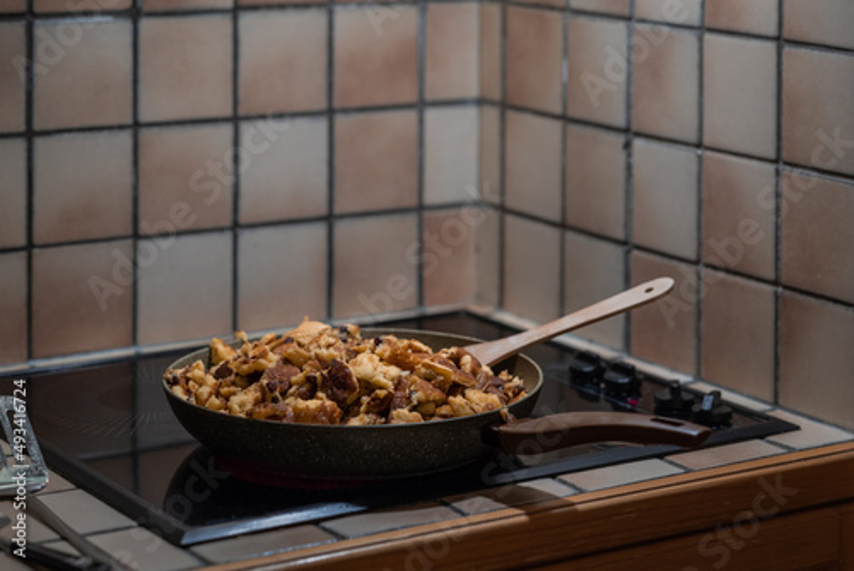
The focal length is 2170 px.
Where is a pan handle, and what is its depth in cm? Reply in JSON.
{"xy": [593, 431], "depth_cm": 153.6}
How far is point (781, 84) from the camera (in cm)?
171.9
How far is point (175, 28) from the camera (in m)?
1.896
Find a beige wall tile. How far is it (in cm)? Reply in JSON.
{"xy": [738, 214], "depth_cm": 177.9}
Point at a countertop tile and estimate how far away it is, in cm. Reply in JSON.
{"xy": [263, 544], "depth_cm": 147.2}
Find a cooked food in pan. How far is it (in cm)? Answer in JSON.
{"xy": [340, 378], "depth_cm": 156.9}
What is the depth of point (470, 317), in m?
2.061
